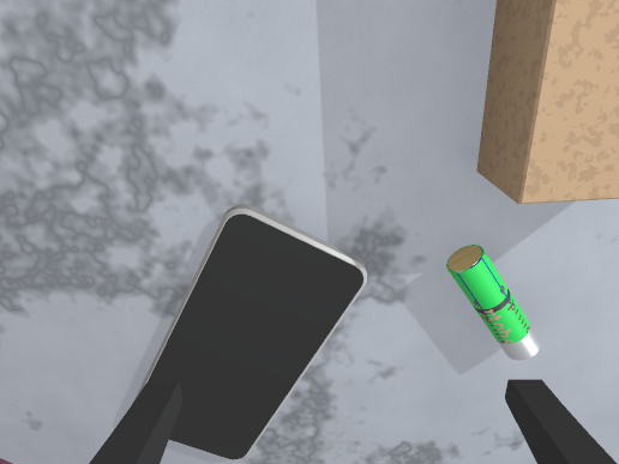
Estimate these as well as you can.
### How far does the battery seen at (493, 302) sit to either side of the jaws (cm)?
Right by 7.5 centimeters.

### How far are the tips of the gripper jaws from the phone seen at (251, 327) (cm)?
13.1 centimeters.

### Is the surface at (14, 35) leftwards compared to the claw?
Yes.

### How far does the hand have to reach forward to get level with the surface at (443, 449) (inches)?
5.0 inches.

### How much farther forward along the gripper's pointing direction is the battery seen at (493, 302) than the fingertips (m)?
0.101 meters.

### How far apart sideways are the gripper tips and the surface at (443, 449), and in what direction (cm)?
Right by 7.2 centimeters.

